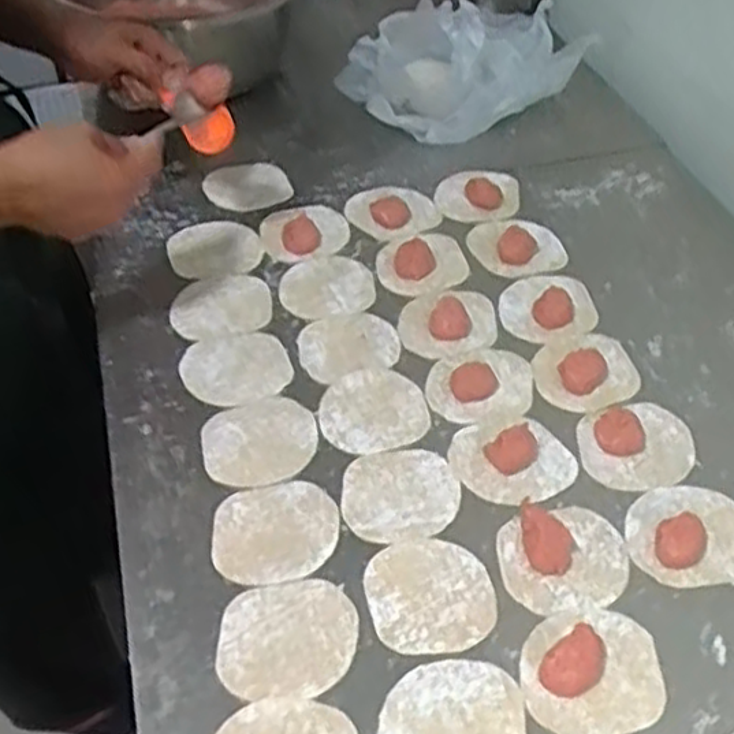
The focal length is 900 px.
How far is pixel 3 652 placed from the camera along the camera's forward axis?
1214 mm

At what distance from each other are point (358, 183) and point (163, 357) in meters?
0.283

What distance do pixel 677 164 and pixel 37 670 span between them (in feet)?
3.450

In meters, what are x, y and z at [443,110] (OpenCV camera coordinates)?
(0.081, -0.270, 0.948)

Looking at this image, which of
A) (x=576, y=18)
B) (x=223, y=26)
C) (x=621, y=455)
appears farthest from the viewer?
(x=576, y=18)

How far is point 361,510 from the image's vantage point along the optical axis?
0.636 m

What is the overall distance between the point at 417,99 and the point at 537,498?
504mm

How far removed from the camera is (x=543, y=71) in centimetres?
101.6

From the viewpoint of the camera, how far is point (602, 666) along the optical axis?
1.789 ft

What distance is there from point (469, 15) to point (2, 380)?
600mm

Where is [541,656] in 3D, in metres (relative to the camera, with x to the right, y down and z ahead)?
(0.108, 0.179, 0.556)

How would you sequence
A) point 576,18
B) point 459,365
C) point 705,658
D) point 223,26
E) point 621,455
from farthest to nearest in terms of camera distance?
1. point 576,18
2. point 223,26
3. point 459,365
4. point 621,455
5. point 705,658

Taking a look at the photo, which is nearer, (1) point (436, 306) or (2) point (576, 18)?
(1) point (436, 306)

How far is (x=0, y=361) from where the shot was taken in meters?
0.887

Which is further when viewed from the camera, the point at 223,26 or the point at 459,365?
the point at 223,26

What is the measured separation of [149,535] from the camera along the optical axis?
24.67 inches

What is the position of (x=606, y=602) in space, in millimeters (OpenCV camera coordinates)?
(155, 152, 581)

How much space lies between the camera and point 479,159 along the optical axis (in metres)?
0.969

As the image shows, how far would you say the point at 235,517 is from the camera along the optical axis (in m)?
0.639

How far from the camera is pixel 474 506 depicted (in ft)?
2.094

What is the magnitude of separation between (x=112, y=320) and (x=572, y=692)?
48.4cm

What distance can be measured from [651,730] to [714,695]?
4.7 centimetres

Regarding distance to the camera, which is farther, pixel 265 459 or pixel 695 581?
pixel 265 459
